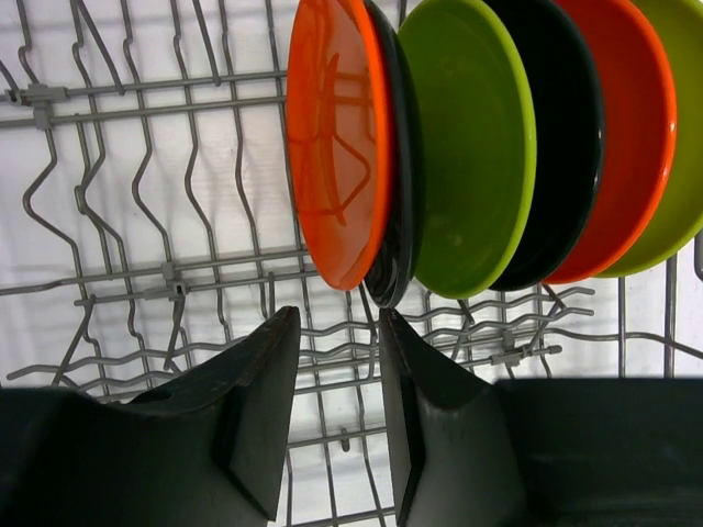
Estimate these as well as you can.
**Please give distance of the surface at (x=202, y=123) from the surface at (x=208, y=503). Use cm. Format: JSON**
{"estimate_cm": 25.4}

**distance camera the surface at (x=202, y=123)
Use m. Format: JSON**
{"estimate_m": 0.272}

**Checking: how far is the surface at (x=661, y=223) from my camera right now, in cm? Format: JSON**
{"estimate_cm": 19.5}

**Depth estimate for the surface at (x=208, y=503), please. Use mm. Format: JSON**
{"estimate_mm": 66}

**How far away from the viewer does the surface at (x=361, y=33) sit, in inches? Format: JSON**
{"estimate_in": 5.8}

